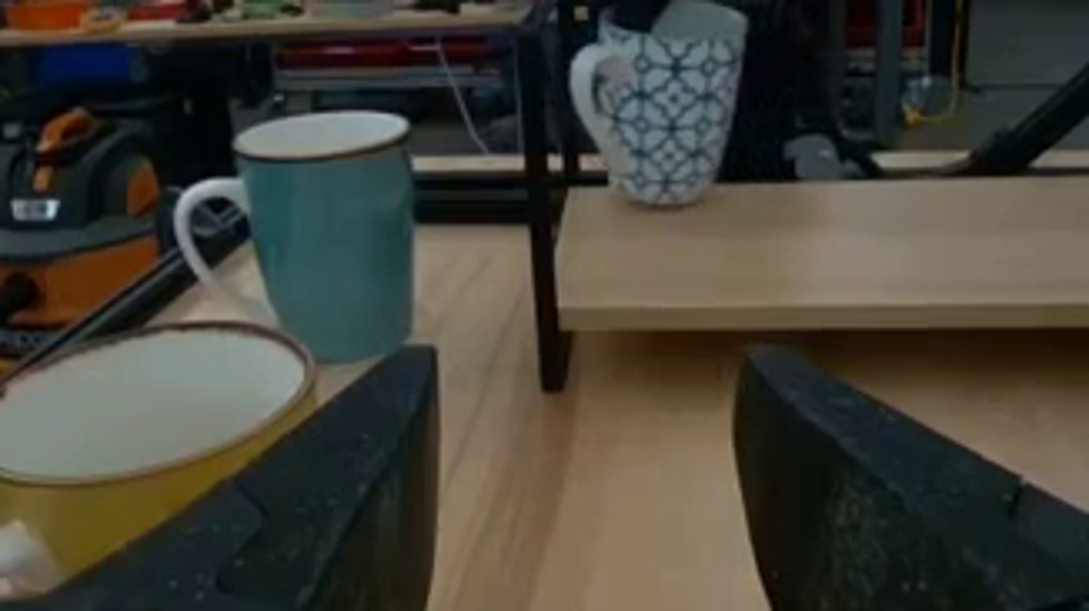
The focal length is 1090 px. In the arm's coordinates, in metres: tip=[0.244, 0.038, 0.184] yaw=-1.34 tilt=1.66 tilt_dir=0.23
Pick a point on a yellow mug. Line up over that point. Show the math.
Yellow mug: pixel (118, 429)
Spot straight below the gripper: below the picture
Gap right in the picture: about -0.118 m
Gap up in the picture: about 0.161 m
Picture right, in the arm's axes = (cos(yaw), sin(yaw)) = (cos(-1.34), sin(-1.34)) = (0.229, -0.973)
Picture up, in the arm's axes = (-sin(yaw), cos(yaw)) = (0.973, 0.229)
Move = gap right * picture right + gap up * picture up = -0.118 * (0.229, -0.973) + 0.161 * (0.973, 0.229) = (0.130, 0.152) m
New position = tip + move = (0.244, 0.038) + (0.130, 0.152) = (0.374, 0.190) m
Distance to move = sqrt(0.130^2 + 0.152^2) = 0.200 m
Already lined up (within 0.02 m)? 0.200 >= 0.02, so no
